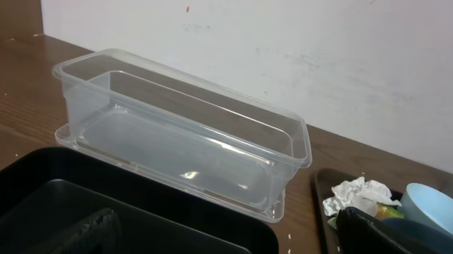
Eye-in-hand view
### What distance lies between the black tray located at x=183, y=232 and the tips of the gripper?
0.196 meters.

